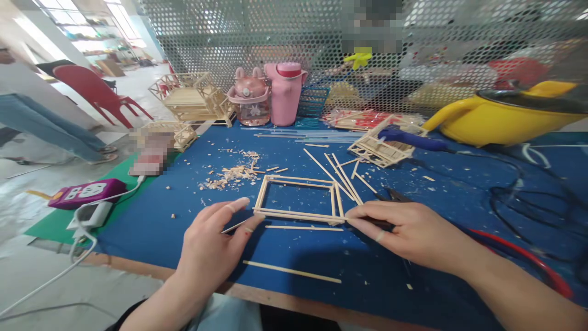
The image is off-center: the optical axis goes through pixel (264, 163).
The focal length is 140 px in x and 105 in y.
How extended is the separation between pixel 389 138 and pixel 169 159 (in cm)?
52.3

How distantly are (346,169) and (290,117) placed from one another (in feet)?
0.869

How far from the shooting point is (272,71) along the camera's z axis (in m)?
0.344

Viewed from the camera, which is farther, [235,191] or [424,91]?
[424,91]

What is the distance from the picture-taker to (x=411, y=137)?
28.7 centimetres

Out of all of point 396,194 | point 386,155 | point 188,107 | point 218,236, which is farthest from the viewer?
point 188,107

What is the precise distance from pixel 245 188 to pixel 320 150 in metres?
0.230

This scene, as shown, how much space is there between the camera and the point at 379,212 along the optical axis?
0.563 ft

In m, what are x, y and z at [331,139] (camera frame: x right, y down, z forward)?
(0.190, -0.092, 0.411)

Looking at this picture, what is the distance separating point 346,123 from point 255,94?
28.9 centimetres

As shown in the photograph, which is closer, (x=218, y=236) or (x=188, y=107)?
(x=218, y=236)

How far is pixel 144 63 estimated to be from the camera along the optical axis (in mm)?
4448

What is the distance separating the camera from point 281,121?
45.4cm

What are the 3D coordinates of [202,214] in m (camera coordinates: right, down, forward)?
(-0.080, 0.087, 0.187)

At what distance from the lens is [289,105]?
405 mm

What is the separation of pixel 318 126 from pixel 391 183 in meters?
0.284

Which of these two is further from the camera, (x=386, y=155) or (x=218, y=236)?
(x=386, y=155)

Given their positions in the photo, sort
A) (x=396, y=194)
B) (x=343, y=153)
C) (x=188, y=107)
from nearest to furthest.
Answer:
1. (x=396, y=194)
2. (x=343, y=153)
3. (x=188, y=107)

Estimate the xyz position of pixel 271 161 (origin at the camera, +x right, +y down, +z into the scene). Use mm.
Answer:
(16, -9, 351)

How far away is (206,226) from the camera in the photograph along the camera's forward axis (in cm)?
16.3

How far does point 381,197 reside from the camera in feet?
0.885

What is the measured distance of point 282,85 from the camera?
35.0cm

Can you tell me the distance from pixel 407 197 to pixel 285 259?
0.263 m
